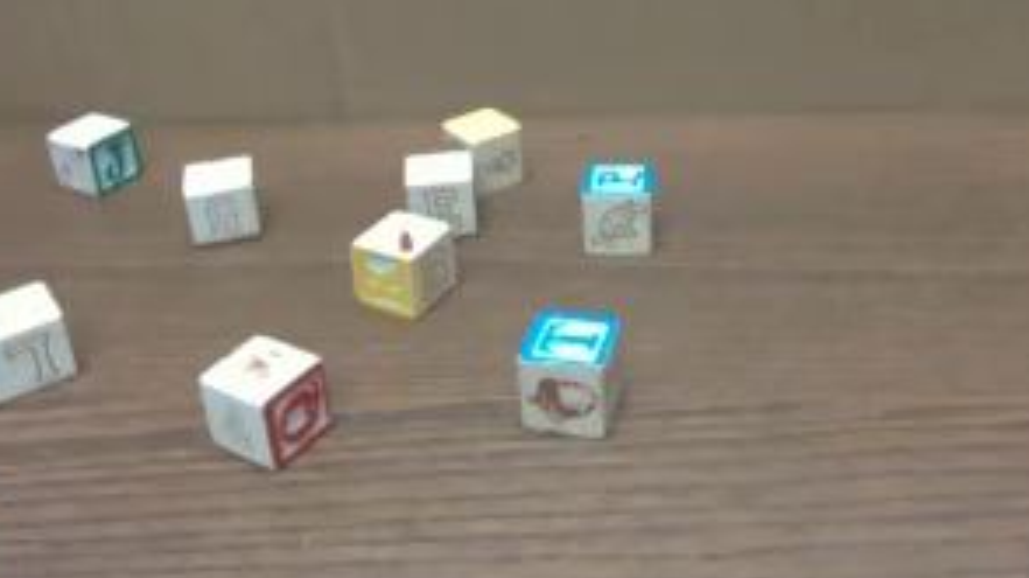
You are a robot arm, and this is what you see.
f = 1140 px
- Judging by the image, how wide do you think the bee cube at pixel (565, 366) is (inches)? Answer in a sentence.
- The bee cube at pixel (565, 366) is approximately 1.3 in in width.
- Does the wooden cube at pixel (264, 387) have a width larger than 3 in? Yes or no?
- no
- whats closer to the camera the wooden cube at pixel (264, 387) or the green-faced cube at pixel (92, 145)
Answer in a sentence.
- Comparing the wooden cube at pixel (264, 387) with the green-faced cube at pixel (92, 145), the nearer to the camera is the wooden cube.
